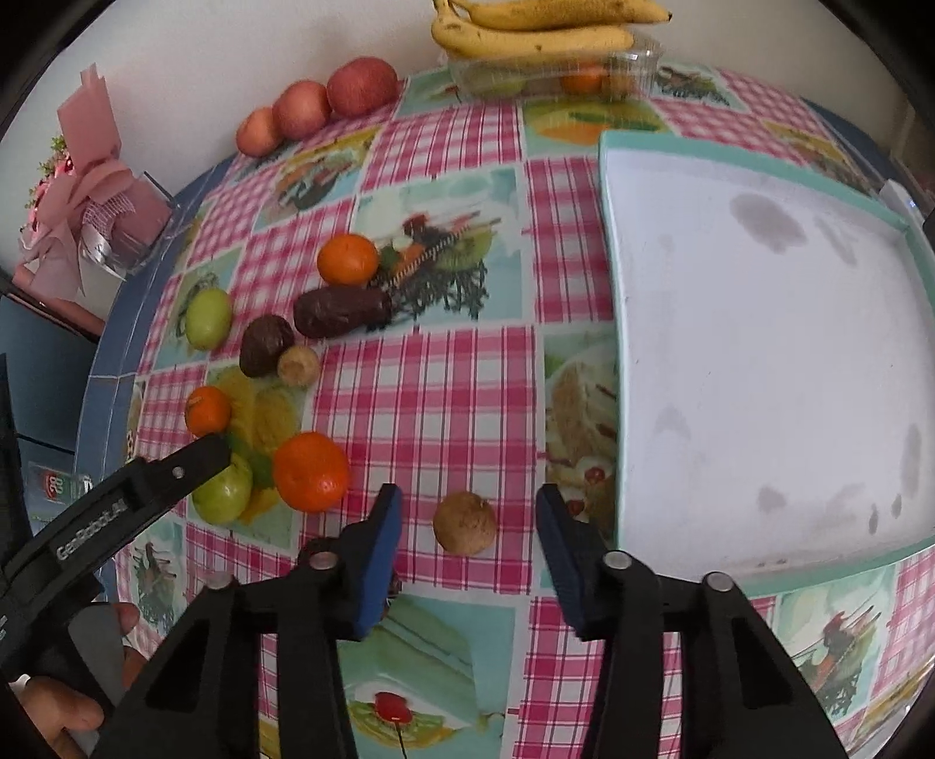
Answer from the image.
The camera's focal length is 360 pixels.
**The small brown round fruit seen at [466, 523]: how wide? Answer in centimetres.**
2.4

